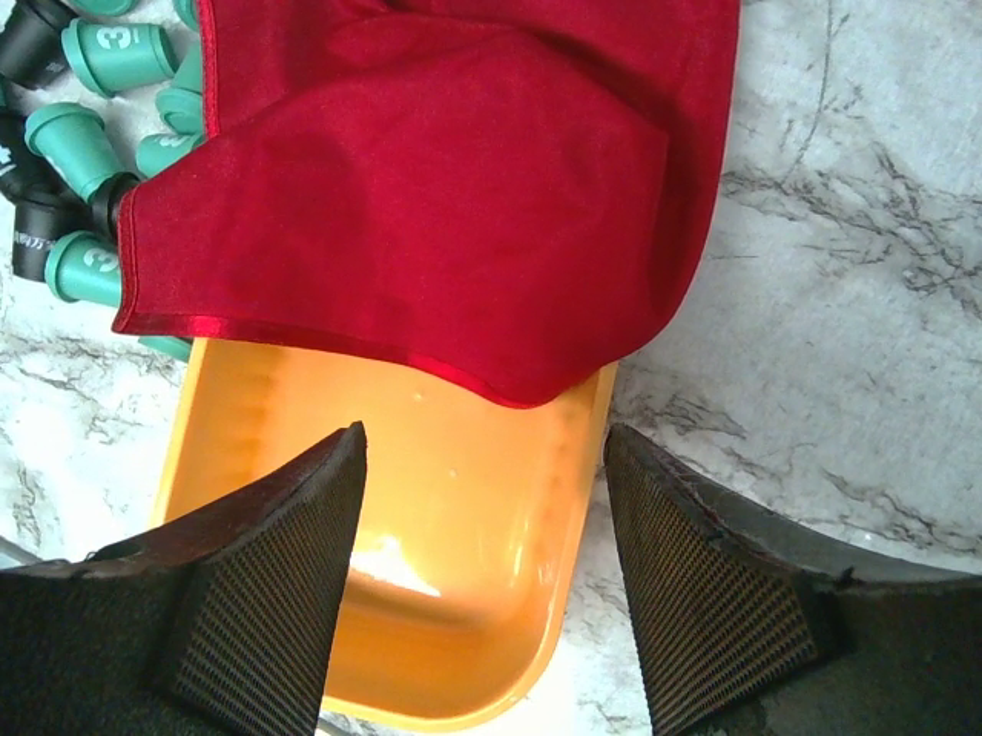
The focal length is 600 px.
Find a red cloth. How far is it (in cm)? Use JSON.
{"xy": [462, 190], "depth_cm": 24.0}
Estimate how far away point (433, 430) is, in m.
0.293
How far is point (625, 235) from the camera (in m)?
0.227
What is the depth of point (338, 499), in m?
0.124
